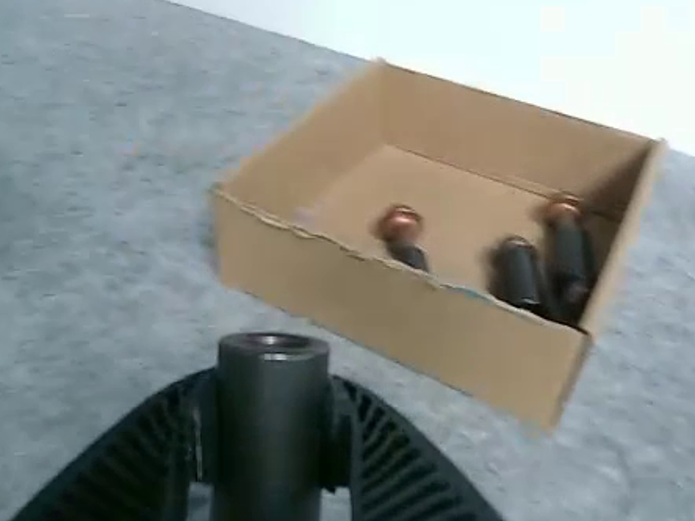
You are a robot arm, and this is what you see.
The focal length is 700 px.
Prompt: Camera-to-box at column 306, row 263 range?
Response: Approx. 27.4 centimetres

Prompt: Could you check if the dark sleeve at column 266, row 437 is closer to the camera than 18 centimetres? Return a boolean.
Response: True

Prompt: What distance is the spot at pixel column 589, row 194 from the camera at?
Response: Approx. 36.5 centimetres

Prompt: Depth to the spot at pixel column 157, row 399, please.
Response: Approx. 11.3 centimetres

